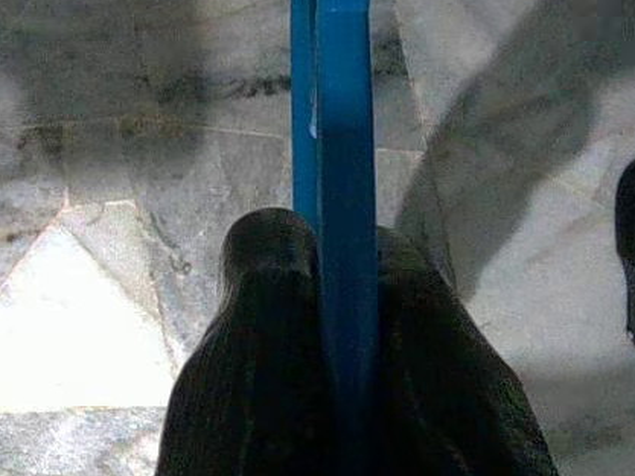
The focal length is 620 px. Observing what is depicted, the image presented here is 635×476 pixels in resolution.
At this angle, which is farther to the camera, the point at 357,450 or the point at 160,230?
the point at 160,230

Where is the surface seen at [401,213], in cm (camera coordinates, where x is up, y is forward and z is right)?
(2.5, 63.8, 8.5)

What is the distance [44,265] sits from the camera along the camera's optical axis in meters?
0.649

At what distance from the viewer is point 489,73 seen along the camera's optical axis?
24.69 inches

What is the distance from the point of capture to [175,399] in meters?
0.064

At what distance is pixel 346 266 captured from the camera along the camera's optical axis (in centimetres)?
6.9

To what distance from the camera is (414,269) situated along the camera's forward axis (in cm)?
7.2

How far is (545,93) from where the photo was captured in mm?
628

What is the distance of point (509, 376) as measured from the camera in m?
0.064

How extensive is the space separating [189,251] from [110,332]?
0.122 metres

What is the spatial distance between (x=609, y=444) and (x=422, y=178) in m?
0.333

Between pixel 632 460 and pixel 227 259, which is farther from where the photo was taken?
pixel 632 460

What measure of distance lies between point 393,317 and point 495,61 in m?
0.614

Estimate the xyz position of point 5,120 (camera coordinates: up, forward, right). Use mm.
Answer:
(125, 640, -334)

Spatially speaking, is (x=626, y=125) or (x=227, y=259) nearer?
(x=227, y=259)

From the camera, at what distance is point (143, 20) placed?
62.8cm

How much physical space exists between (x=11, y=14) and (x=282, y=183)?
342 mm

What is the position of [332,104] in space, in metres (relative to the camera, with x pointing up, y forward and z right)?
(0.016, 0.072, 0.002)

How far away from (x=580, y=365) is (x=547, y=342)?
41 mm

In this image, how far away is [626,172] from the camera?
63.2 centimetres

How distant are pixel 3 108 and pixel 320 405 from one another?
2.250 ft
